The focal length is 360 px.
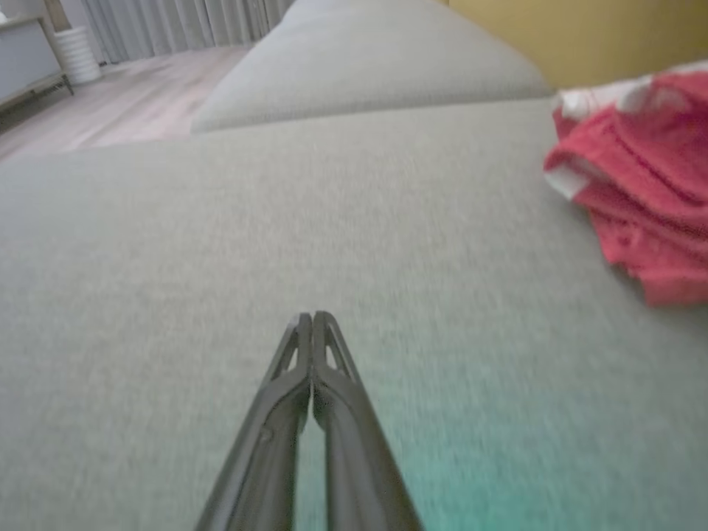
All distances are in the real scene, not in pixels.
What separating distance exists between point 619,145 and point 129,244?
0.256 m

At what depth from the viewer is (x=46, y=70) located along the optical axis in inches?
85.32

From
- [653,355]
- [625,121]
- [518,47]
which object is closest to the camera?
[653,355]

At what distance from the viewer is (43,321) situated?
15.9cm

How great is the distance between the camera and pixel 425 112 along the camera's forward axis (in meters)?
0.351

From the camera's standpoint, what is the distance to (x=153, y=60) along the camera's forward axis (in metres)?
3.069

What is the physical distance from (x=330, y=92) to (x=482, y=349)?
0.496 m

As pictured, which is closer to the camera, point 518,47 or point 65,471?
point 65,471

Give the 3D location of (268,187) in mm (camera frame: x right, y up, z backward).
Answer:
(-56, 51, -239)

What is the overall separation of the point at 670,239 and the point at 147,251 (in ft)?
0.787

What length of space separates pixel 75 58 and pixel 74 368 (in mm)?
3466

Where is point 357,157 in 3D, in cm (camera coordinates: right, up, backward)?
(0.2, 7.6, -26.7)

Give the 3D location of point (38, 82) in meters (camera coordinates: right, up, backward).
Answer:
(-1.992, 1.175, -2.113)

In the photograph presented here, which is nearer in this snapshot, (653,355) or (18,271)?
(653,355)

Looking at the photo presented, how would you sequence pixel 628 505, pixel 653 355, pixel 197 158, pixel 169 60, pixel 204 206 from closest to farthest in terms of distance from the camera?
pixel 628 505 → pixel 653 355 → pixel 204 206 → pixel 197 158 → pixel 169 60

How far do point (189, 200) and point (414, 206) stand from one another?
0.472ft

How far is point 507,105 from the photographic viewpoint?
35.0 centimetres

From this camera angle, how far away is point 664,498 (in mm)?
105

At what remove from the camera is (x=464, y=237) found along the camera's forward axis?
190 mm

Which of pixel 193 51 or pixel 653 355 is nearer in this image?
pixel 653 355

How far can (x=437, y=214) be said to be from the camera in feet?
0.676

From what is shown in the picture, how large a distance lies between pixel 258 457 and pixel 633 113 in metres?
0.214

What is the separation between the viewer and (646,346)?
0.142 m
